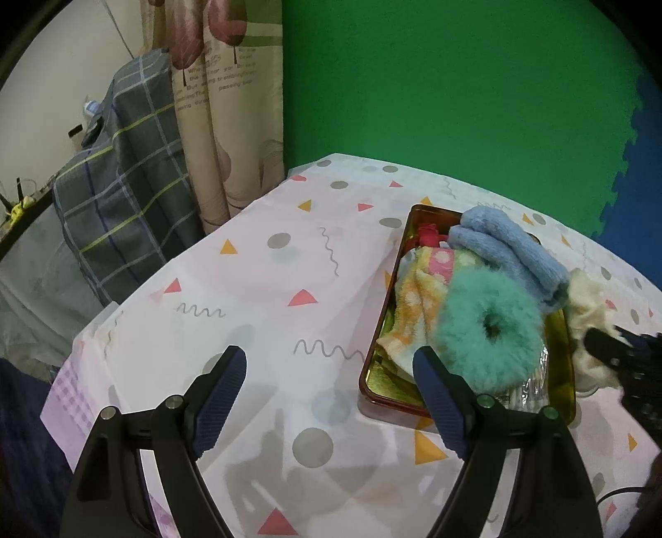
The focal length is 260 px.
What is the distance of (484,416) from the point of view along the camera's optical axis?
2.41 inches

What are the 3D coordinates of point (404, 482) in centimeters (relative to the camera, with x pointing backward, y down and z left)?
(-13.5, 14.4, -5.4)

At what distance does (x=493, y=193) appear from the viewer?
15.81 inches

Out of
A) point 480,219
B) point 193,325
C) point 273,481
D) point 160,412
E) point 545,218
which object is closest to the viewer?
point 160,412

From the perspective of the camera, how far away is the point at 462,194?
1.307ft

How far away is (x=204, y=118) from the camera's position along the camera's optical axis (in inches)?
13.50

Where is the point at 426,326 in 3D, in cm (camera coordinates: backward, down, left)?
(-17.1, 3.2, -6.9)

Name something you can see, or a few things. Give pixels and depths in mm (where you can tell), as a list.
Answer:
- gold tin tray (372, 368)
- dotted orange-and-pink towel (418, 298): 194 mm
- fluffy teal scrunchie (490, 326): 139 mm
- curtain (223, 104): 322 mm
- blue fuzzy sock (509, 252): 158 mm

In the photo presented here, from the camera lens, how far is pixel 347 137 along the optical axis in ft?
1.694

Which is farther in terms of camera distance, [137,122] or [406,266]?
[137,122]

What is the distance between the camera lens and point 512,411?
6.1 cm

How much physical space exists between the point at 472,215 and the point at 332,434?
0.206 m

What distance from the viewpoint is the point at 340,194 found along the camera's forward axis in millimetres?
403

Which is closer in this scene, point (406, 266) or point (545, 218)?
point (406, 266)

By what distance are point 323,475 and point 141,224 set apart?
2.095ft

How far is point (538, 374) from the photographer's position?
127 mm

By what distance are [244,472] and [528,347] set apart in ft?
0.707

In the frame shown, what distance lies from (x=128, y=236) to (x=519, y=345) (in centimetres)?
73.2
